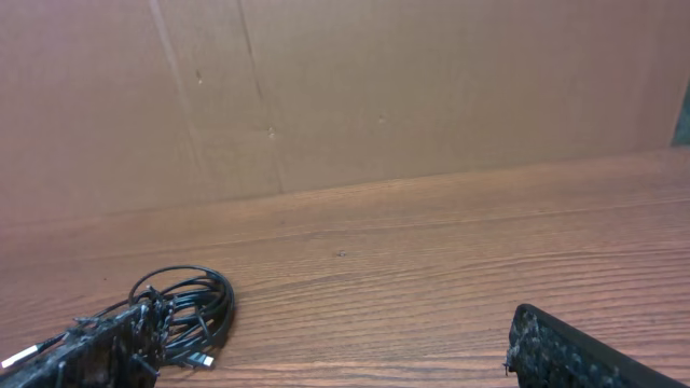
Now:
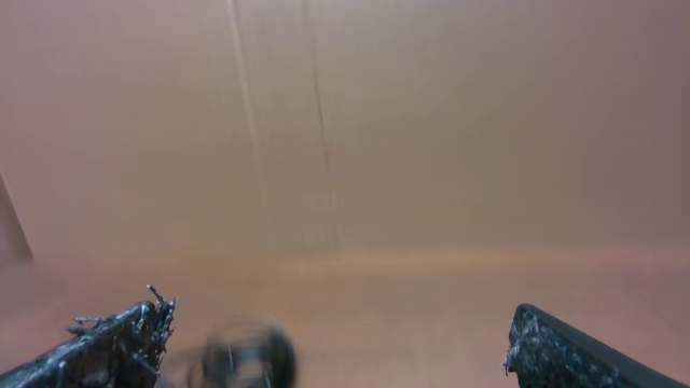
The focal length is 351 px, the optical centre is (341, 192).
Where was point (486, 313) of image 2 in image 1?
[430, 228]
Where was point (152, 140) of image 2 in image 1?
[48, 76]
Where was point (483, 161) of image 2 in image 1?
[423, 78]
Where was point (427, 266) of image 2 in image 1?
[372, 194]
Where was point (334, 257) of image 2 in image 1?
[277, 194]
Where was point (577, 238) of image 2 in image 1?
[516, 154]
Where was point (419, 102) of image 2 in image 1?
[354, 15]
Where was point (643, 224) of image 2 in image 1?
[574, 135]
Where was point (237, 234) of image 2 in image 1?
[169, 179]
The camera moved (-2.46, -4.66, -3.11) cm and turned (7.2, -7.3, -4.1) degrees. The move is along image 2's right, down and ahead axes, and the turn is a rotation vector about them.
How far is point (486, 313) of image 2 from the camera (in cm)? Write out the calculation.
In image 1: (430, 228)
Lens distortion: small
Corrected for the turn = (430, 228) rotated by (-7.2, 7.3, 4.1) degrees = (477, 284)
Disparity in y = 284 - 313 = -29 px
Pixels from centre = 284 - 192 = 92 px
Depth = (focal length * move down - pixels from centre * move ahead) / disparity = (351 * (-4.66) - 92 * (-3.11)) / (-29) = (-1635.66 - (-286.12)) / (-29) = -1349.54 / (-29) = 46.5 cm
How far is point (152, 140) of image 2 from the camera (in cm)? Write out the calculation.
In image 1: (48, 76)
Lens distortion: small
Corrected for the turn = (48, 76) rotated by (-7.2, 7.3, 4.1) degrees = (131, 114)
Disparity in y = 114 - 140 = -26 px
Pixels from centre = 114 - 192 = -78 px
Depth = (focal length * move down - pixels from centre * move ahead) / disparity = (351 * (-4.66) - (-78) * (-3.11)) / (-26) = (-1635.66 - 242.58) / (-26) = -1878.24 / (-26) = 72.2 cm
